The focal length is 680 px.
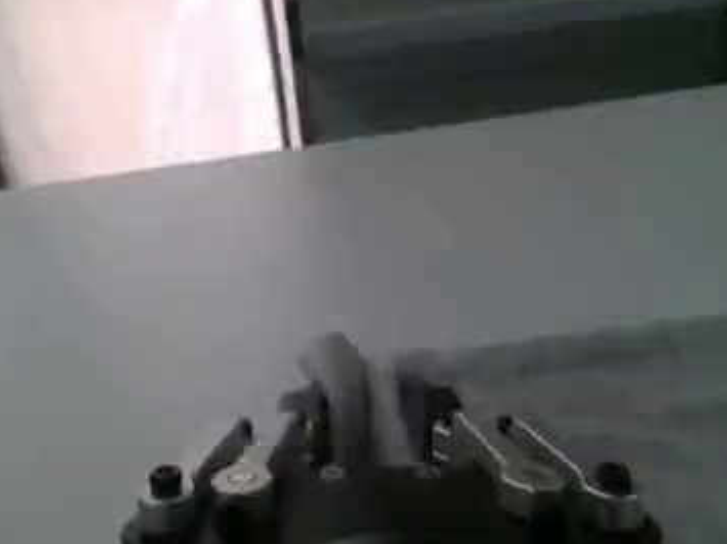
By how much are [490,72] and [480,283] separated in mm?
1188

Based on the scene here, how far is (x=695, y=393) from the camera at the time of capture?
21.1 centimetres

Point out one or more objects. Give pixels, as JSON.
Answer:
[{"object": "cloth", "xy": [336, 379]}]

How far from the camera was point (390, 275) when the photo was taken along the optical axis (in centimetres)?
26.8

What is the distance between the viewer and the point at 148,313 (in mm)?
258

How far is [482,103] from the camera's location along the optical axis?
1.39 m

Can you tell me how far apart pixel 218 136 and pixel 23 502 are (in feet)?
4.77

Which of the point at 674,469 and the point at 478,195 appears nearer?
the point at 674,469

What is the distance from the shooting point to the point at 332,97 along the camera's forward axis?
1330 millimetres

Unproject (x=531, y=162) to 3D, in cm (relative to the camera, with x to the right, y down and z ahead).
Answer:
(8.3, -5.5, 33.8)

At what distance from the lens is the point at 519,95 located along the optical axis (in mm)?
1398

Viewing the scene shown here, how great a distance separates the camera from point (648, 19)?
135.2cm

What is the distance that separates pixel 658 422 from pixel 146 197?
24.8cm

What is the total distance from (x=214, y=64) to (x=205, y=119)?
0.440 feet

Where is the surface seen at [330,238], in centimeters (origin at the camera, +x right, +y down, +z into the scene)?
(-1.5, -1.5, 29.3)

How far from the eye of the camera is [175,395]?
0.22 metres

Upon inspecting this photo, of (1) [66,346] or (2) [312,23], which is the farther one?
(2) [312,23]

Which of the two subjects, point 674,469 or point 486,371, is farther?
point 486,371
